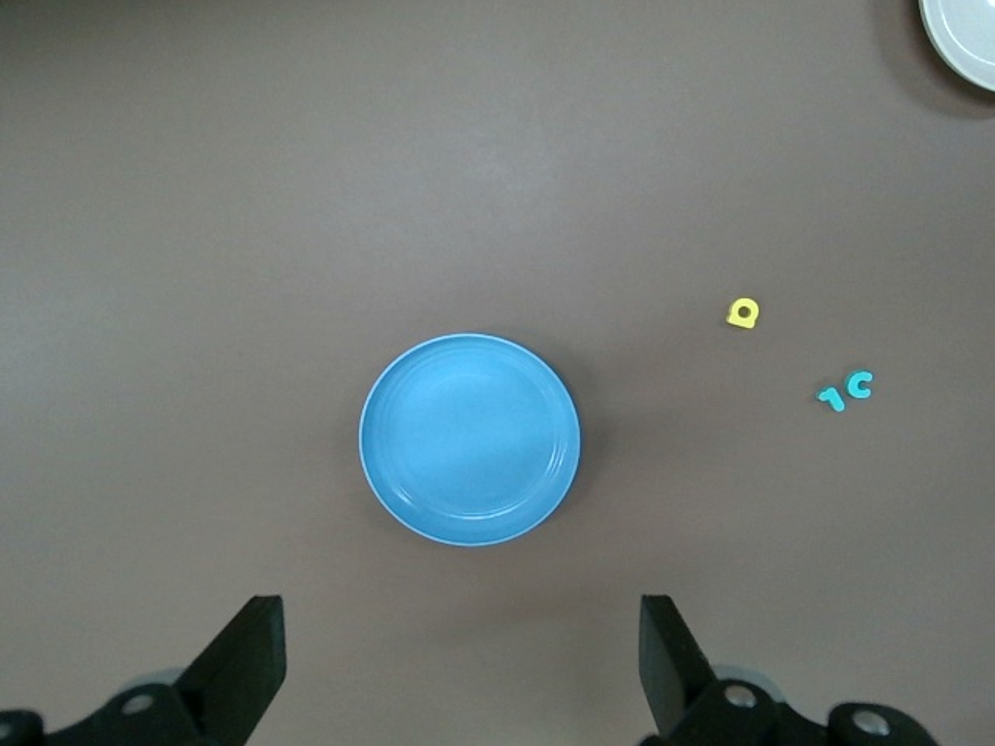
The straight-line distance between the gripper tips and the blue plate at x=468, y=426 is 39.4 cm.
